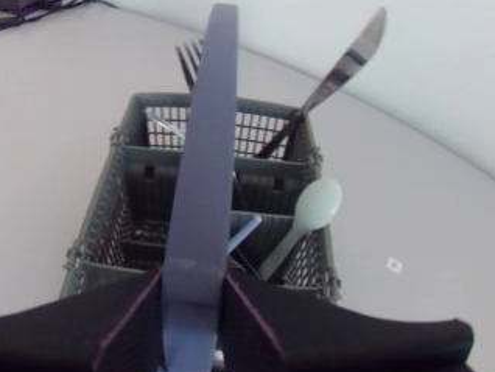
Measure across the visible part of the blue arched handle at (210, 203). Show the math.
Actual size: about 1.7 cm
Edges: (172, 198), (231, 206)
Apparent size = sqrt((231 - 172)^2 + (206 - 198)^2) = 60 px
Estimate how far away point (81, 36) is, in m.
0.63
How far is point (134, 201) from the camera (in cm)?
28.3
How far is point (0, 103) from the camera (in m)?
0.48
